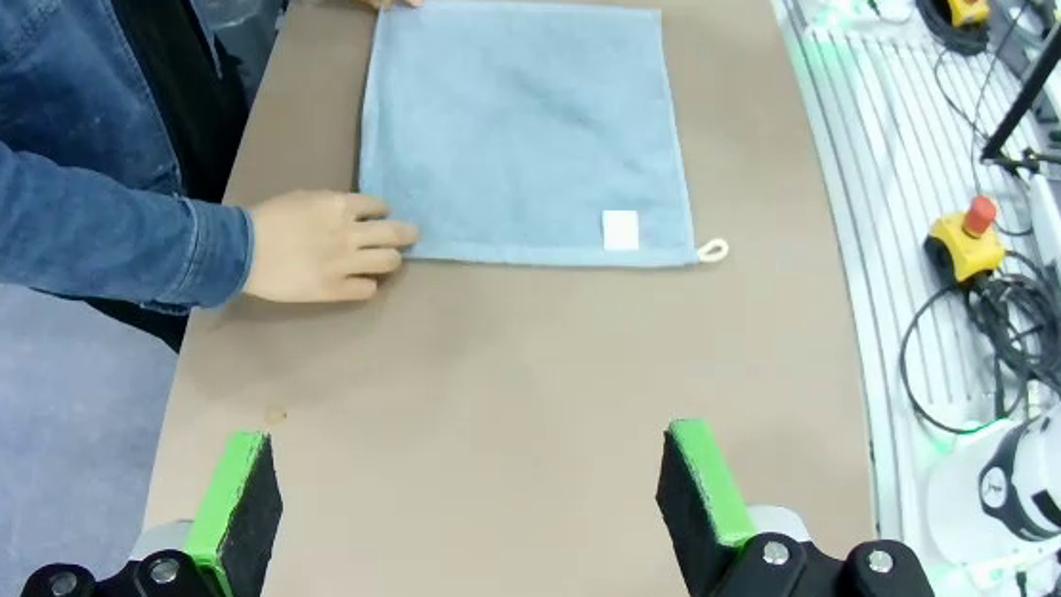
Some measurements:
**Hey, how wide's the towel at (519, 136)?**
313 millimeters.

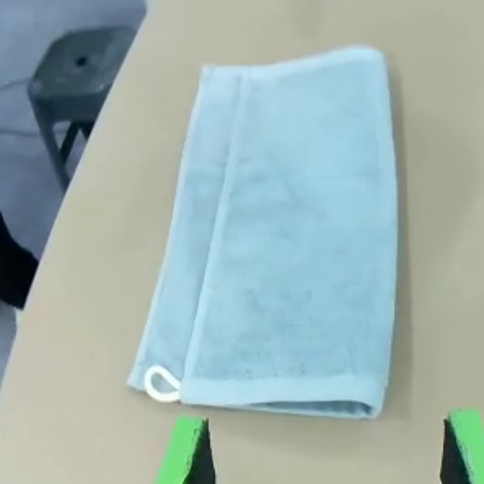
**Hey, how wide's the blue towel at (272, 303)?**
185 millimeters.

